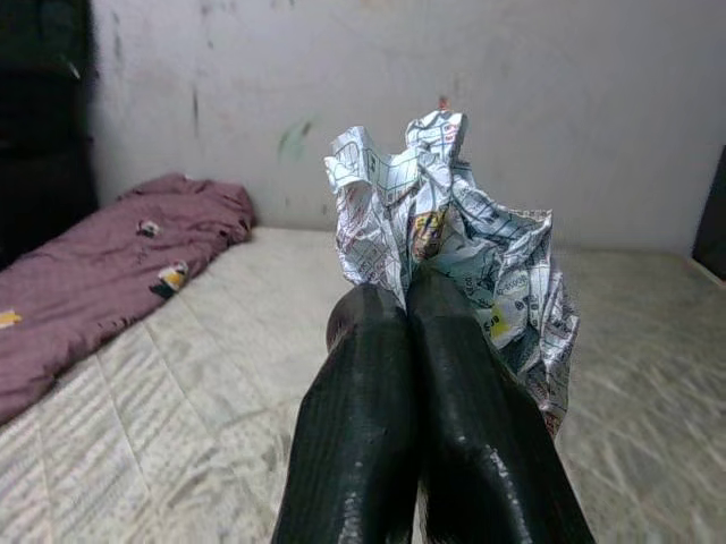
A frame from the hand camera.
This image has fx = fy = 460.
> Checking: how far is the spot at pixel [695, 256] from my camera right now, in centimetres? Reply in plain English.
The distance from the camera to the spot at pixel [695, 256] is 121 centimetres.
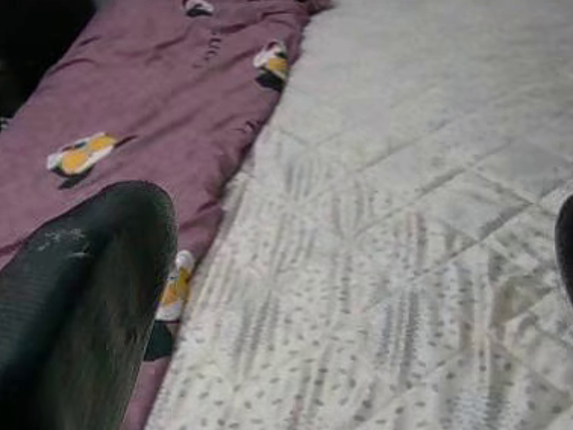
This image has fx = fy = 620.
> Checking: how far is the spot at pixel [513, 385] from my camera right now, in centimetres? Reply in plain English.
The distance from the camera to the spot at pixel [513, 385] is 50 centimetres.
